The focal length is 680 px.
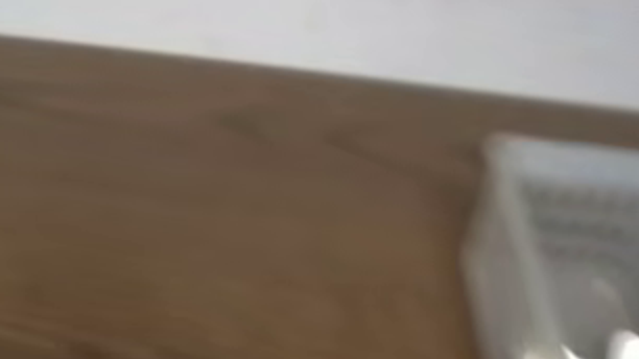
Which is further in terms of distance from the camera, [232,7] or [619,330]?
[232,7]

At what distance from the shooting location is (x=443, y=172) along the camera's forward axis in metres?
0.553

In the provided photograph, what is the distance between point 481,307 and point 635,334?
98mm

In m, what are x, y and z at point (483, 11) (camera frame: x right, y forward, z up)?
(0.132, 0.617, 0.138)

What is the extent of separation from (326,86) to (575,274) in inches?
10.50

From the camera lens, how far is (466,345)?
1.364 ft

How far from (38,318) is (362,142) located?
298mm

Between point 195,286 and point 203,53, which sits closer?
point 195,286

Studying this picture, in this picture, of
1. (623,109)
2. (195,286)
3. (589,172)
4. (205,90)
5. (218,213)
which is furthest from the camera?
(623,109)

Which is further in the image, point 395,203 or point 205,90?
point 205,90

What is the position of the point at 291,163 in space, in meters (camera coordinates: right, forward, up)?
(-0.024, 0.530, 0.011)

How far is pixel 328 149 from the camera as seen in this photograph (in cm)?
55.3

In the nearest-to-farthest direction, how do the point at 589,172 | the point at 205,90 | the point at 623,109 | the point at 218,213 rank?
the point at 589,172
the point at 218,213
the point at 205,90
the point at 623,109

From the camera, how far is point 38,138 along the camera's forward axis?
50.1cm

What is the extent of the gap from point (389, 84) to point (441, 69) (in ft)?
0.152

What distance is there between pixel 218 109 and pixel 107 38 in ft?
0.467

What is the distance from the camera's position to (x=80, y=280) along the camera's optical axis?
39.6cm

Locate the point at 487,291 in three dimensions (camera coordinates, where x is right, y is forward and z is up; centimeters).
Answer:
(9.6, 41.6, -6.6)

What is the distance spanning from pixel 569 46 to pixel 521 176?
0.245 m

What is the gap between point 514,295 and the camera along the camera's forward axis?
1.192 ft

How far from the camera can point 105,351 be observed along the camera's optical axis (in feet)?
1.174

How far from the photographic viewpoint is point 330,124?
0.582m

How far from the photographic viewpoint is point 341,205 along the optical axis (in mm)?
500
